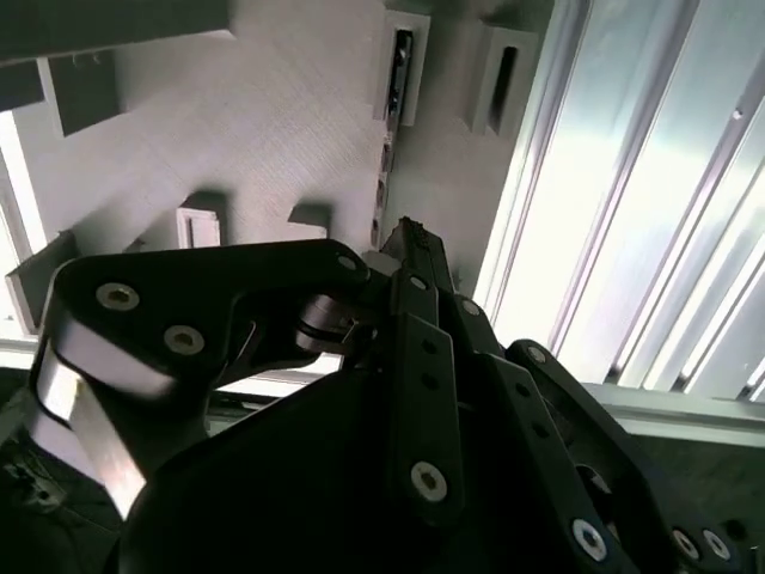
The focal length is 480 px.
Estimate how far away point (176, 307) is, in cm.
8.0
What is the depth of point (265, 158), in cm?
19.9
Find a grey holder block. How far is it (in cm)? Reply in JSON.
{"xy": [506, 59], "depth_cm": 16.0}
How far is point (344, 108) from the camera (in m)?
0.188
